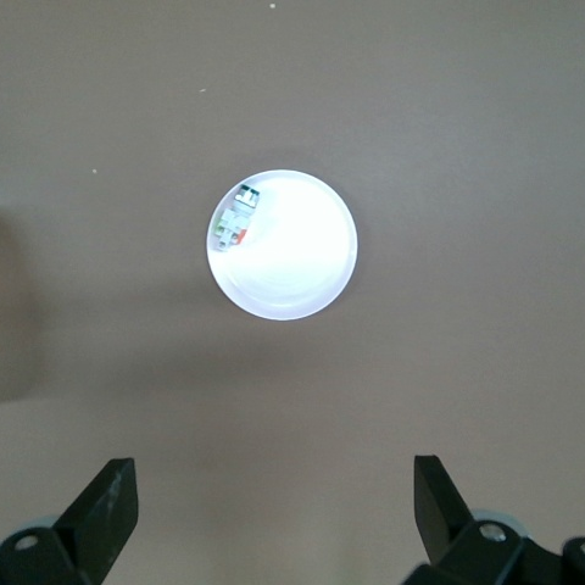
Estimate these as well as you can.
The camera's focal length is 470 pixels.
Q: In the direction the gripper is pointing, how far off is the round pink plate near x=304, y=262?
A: Approx. 17.4 inches.
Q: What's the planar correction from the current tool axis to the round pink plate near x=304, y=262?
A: 0.5 inches to the right, 1.9 inches up.
